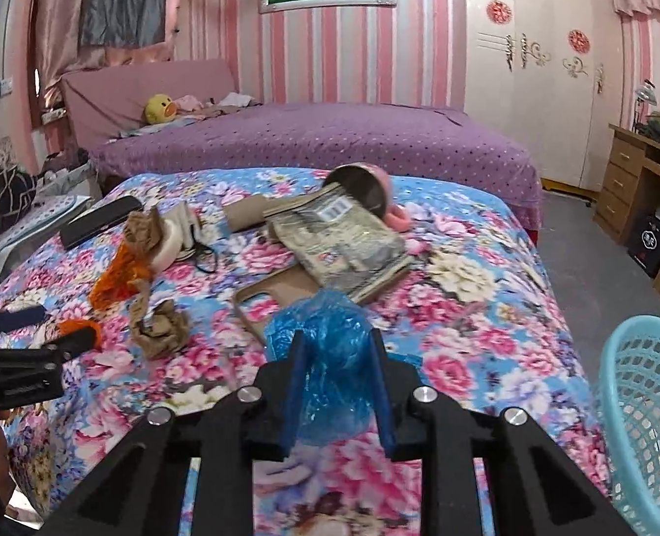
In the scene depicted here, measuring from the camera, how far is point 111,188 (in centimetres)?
124.3

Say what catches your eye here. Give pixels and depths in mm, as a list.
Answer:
- crumpled blue plastic wrapper [322,329]: 121 mm
- floral bedspread [482,329]: 211 mm

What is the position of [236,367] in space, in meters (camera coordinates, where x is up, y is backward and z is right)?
(-0.067, -0.190, -0.063)

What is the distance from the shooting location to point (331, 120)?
1.21 m

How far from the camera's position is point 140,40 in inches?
51.08

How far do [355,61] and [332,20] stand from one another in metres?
0.48

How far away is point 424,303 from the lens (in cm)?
23.6

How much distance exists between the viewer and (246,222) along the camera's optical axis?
0.34 m

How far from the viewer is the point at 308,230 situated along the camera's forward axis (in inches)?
11.27

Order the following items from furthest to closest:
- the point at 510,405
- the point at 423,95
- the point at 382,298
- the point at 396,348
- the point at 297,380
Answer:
the point at 423,95 → the point at 382,298 → the point at 396,348 → the point at 510,405 → the point at 297,380

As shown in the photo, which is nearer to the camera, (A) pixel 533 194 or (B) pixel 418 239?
(B) pixel 418 239

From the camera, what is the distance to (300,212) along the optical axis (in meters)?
0.29

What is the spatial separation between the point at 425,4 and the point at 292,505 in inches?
126.00

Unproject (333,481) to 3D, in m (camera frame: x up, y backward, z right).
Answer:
(-0.111, -0.129, 0.001)

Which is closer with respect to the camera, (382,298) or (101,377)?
(101,377)

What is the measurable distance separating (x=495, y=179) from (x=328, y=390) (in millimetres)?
1009

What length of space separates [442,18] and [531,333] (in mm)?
3031

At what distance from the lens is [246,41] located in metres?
2.38
